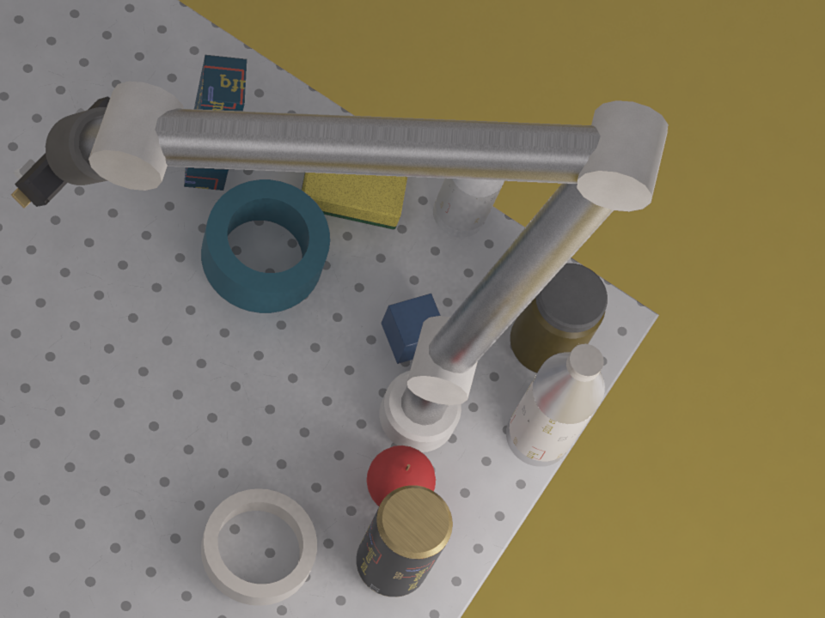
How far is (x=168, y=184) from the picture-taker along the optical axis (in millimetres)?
2299

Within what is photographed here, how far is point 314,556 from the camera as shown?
7.065 feet

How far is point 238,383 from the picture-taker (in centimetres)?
223.2

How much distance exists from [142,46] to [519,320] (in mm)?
457

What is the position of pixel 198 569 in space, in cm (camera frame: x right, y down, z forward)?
(-18.9, 23.0, 215.5)

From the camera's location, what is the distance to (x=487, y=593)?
289.6 cm

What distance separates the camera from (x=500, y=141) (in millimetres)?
1727

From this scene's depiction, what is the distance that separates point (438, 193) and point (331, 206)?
10.4 centimetres

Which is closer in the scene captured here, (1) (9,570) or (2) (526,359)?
(1) (9,570)

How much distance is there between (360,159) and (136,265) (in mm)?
571

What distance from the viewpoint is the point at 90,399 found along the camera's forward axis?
86.62 inches

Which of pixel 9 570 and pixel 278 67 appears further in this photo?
pixel 278 67

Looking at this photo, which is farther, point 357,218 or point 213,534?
point 357,218

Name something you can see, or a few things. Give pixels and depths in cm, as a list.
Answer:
- jar (559,316): 218.7 cm

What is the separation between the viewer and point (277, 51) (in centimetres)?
313.7

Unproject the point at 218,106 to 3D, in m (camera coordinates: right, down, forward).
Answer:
(-0.171, -0.179, 2.154)

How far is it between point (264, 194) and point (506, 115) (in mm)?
948

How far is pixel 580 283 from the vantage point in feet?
7.229
